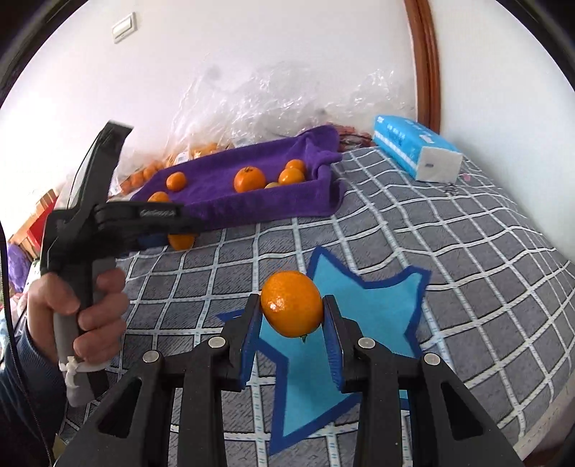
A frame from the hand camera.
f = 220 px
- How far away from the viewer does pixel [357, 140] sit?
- 16 in
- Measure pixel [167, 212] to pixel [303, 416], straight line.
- 7 in
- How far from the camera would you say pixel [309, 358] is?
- 5 in
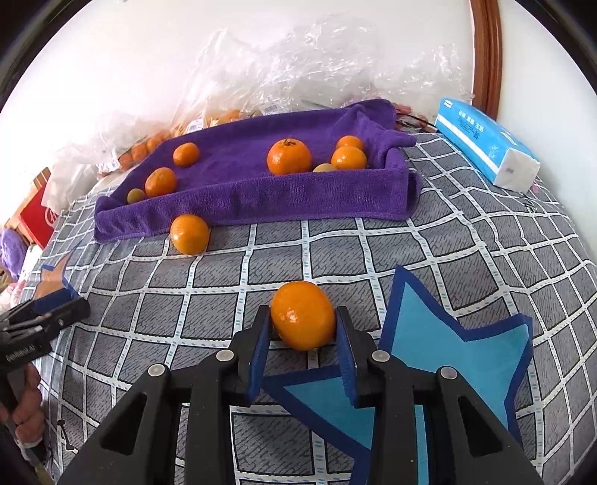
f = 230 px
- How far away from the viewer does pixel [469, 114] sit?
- 8 in
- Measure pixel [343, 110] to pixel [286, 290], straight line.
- 12 in
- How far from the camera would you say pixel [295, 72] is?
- 11 in
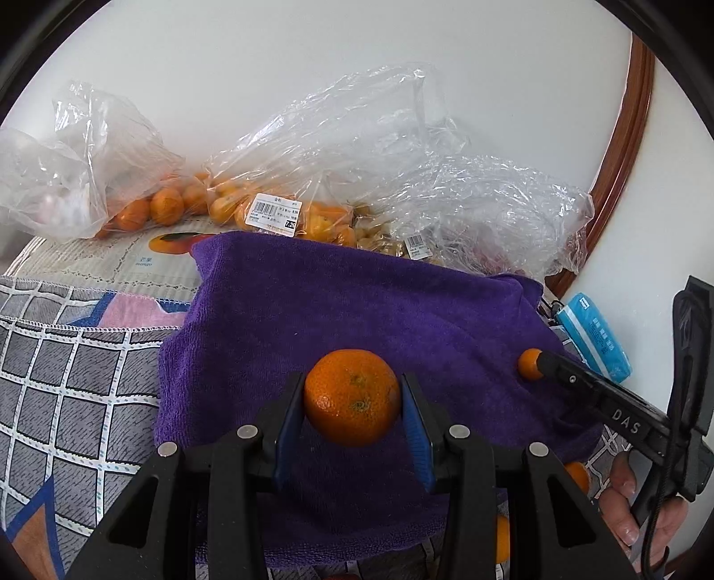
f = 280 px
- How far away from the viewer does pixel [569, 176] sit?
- 15 in
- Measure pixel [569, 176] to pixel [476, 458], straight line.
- 24 in
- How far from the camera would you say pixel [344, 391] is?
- 4 in
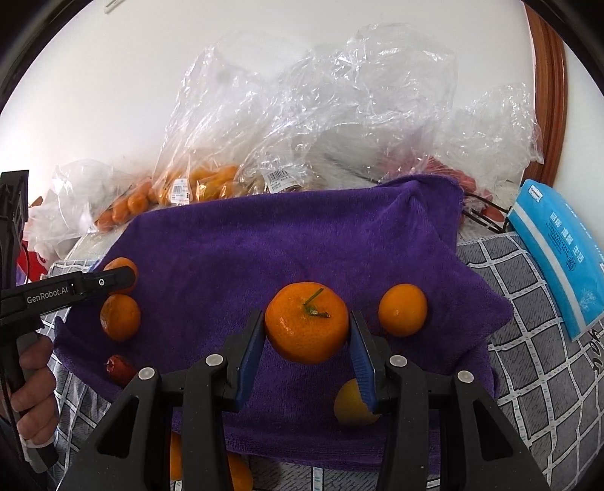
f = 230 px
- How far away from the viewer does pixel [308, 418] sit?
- 4 in
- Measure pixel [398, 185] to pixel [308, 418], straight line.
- 9 in
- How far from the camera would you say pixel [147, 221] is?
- 9 in
